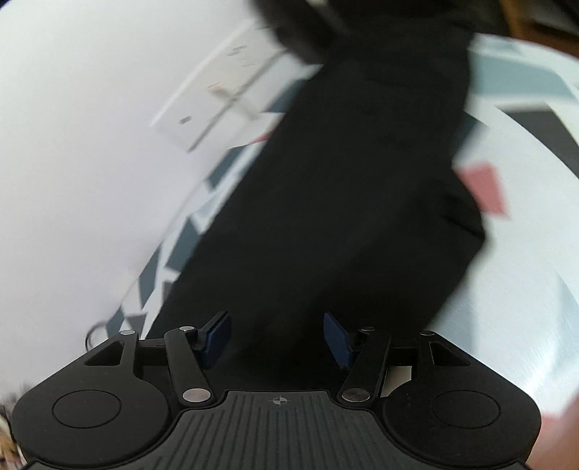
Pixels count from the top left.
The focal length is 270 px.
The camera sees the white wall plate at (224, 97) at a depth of 17.5 inches.
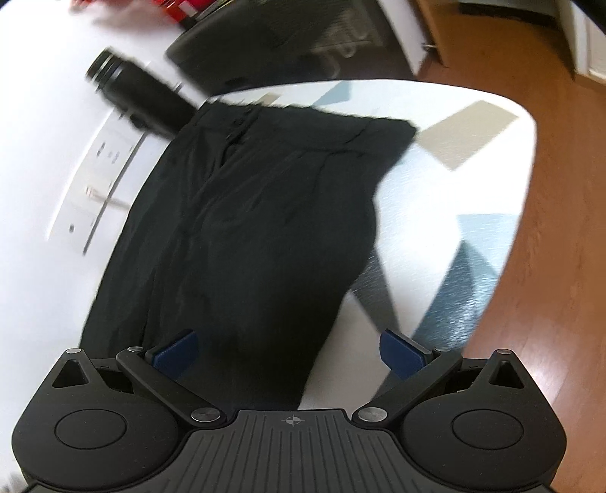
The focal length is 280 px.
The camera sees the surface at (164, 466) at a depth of 1.5 inches.
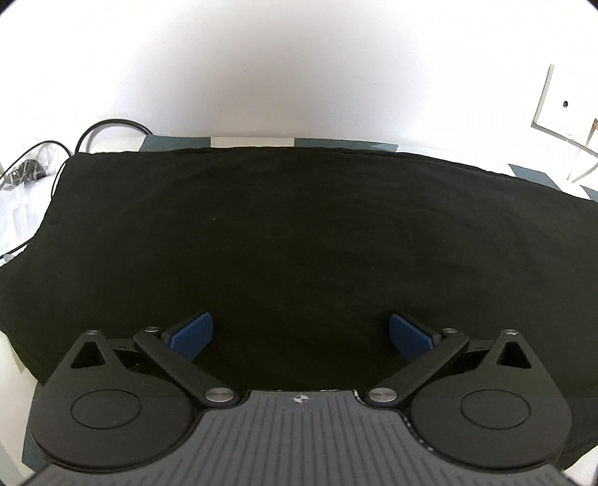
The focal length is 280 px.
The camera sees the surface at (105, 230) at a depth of 7.6 inches.
